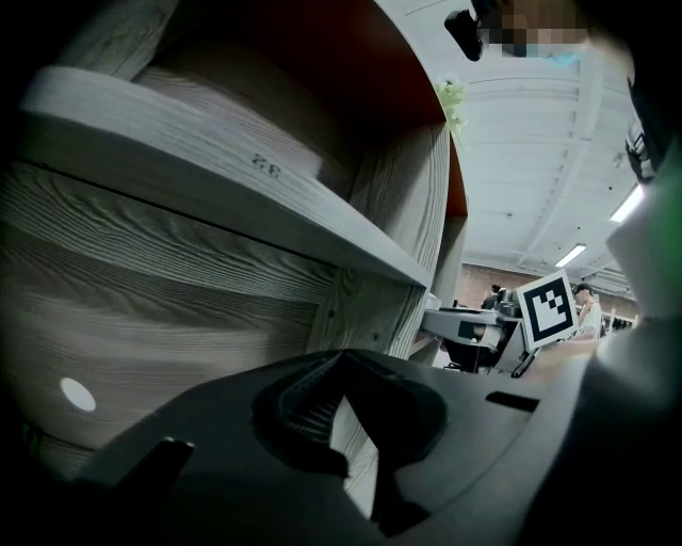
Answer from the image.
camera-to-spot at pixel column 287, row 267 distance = 16.2 centimetres.
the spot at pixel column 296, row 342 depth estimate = 20.6 centimetres.
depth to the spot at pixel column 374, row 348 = 14.7 centimetres.
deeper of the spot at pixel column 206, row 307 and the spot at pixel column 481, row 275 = The spot at pixel column 481, row 275.
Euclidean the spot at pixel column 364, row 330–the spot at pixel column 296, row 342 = 10.4 centimetres.
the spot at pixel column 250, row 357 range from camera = 16.5 centimetres.
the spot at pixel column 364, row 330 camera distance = 15.9 centimetres.
